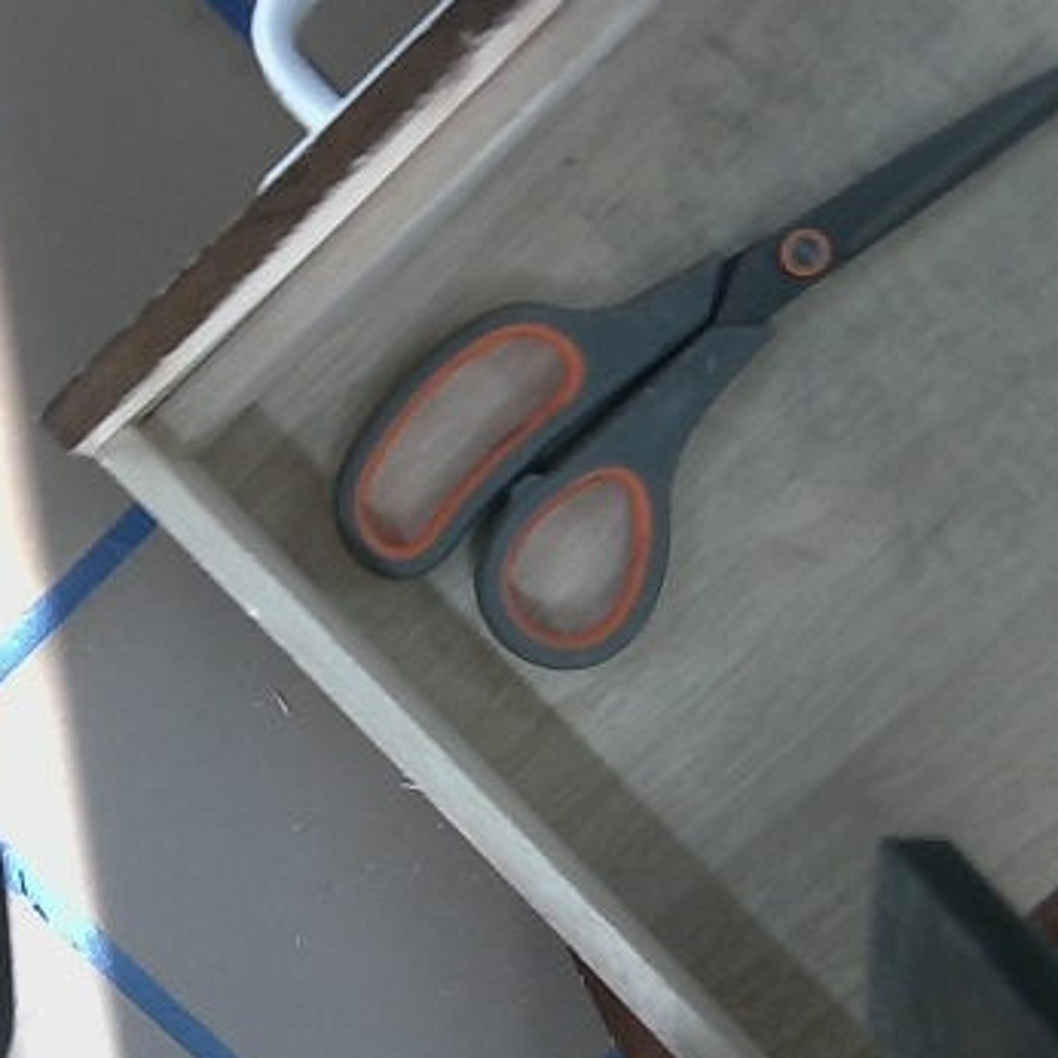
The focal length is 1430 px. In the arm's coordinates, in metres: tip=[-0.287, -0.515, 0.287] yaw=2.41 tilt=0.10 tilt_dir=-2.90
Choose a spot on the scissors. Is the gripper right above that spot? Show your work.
Scissors: at (551, 414)
Going straight down, the gripper lands at: (366, 592)
Offset right in the image ≈ 0.041 m
Offset up in the image ≈ 0.040 m
Image right, in the arm's axes = (cos(yaw), sin(yaw)) = (cos(2.41), sin(2.41)) = (-0.744, 0.668)
Image up, in the arm's axes = (-sin(yaw), cos(yaw)) = (-0.668, -0.744)
Move = offset right × image right + offset up × image up = 0.041 × (-0.744, 0.668) + 0.040 × (-0.668, -0.744) = (-0.057, -0.002) m
Target = tip + move = (-0.287, -0.515) + (-0.057, -0.002) = (-0.344, -0.517) m
Length of the move = √((-0.057)² + (-0.002)²) = 0.057 m
Lined up (within 0.02 m)? 0.057 ≥ 0.02, so no
